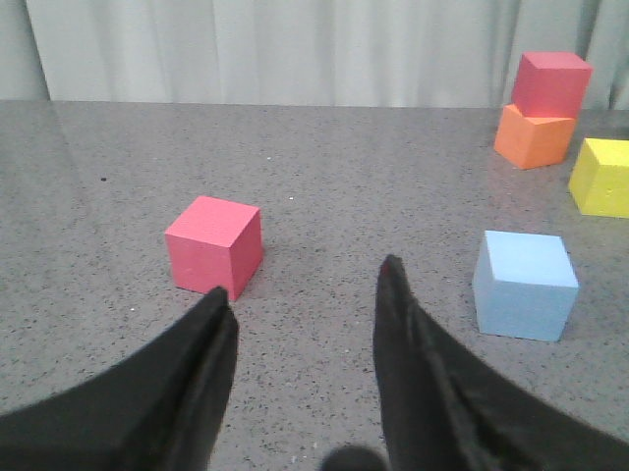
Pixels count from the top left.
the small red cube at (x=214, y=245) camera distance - 387 millimeters
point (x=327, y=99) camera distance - 772 millimeters
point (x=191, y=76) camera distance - 767 millimeters
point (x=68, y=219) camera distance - 526 millimeters
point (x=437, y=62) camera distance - 725 millimeters
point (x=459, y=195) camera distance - 553 millimeters
